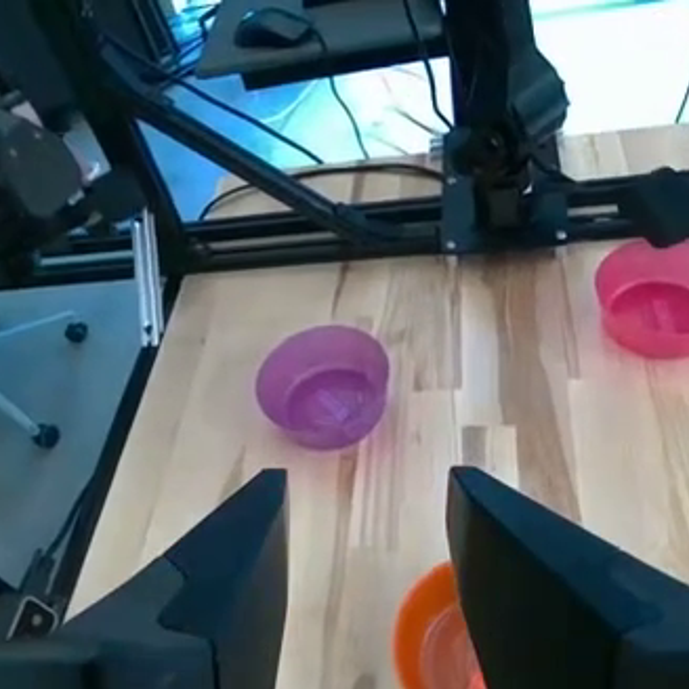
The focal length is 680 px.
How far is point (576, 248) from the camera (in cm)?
68.5
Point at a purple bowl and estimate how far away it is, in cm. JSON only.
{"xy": [324, 374], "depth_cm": 65.2}
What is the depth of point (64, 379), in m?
1.95
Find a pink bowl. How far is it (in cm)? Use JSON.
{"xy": [673, 297], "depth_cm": 61.6}
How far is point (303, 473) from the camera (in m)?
0.59
